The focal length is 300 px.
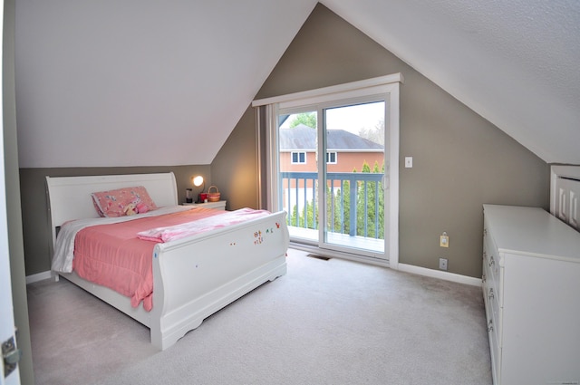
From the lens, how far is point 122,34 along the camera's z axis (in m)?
2.52

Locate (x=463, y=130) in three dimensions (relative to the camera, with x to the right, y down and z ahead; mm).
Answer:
(1629, -578, 2834)

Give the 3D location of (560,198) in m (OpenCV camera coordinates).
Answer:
(1.99, 0.05, 2.22)

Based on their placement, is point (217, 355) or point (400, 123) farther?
point (400, 123)

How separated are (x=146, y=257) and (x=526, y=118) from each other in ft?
8.59

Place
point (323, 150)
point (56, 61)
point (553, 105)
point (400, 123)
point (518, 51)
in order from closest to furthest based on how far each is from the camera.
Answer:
point (518, 51) → point (553, 105) → point (56, 61) → point (400, 123) → point (323, 150)

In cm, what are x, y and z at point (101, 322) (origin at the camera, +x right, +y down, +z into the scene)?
(-145, 100, 231)

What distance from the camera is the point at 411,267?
10.6 ft

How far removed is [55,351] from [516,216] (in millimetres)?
3258

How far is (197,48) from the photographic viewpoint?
310cm

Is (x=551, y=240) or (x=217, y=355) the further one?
(x=217, y=355)

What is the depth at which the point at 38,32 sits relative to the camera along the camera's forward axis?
2174 mm

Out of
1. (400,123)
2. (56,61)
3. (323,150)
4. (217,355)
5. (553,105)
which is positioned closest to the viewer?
(553,105)

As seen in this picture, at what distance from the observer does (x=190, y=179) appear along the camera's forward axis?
184 inches

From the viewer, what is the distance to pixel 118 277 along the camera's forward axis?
2268mm

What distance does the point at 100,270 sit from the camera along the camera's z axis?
8.04 feet

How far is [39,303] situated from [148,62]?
2373mm

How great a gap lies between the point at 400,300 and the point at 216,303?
1540 millimetres

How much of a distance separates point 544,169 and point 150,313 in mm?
3268

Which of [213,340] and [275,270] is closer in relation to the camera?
[213,340]

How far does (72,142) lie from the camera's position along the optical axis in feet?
10.3

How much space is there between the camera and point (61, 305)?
2594 millimetres

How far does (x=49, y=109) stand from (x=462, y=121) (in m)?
3.78
